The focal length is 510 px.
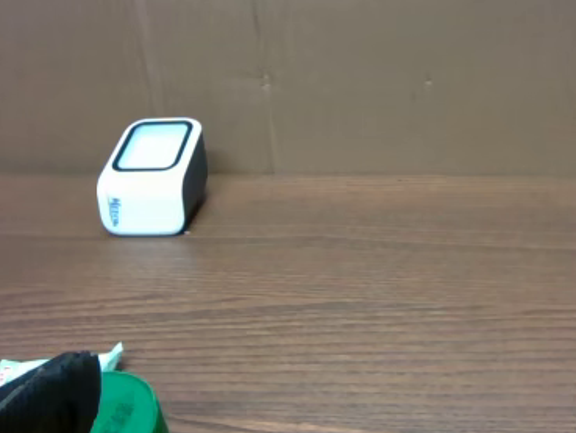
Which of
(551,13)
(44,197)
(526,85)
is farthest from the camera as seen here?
(44,197)

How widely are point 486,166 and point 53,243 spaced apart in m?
0.486

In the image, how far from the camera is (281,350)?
14.53 inches

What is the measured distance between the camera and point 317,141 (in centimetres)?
62.2

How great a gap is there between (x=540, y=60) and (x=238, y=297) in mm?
404

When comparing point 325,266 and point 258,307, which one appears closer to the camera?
point 258,307

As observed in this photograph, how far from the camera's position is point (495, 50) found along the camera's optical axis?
1.722ft

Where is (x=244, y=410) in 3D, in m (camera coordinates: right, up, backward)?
(-0.026, -0.121, -0.325)

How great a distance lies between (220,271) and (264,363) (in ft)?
0.422

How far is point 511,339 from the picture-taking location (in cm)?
34.8

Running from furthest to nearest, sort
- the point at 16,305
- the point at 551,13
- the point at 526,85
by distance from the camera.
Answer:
the point at 526,85
the point at 551,13
the point at 16,305

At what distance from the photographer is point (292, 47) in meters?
0.576

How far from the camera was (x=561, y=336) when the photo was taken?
0.345m

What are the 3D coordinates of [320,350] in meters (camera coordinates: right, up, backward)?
(0.024, -0.095, -0.364)

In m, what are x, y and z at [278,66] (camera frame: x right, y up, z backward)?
(-0.010, 0.176, -0.591)

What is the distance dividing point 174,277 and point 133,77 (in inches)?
11.71

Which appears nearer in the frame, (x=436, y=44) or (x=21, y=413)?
(x=21, y=413)

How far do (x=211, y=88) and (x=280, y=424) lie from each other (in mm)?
428

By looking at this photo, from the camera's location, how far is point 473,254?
448 mm

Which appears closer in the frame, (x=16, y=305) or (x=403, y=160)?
(x=16, y=305)

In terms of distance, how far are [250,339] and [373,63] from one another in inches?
13.52

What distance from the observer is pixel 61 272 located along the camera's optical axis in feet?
1.616

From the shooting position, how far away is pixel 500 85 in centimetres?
54.0
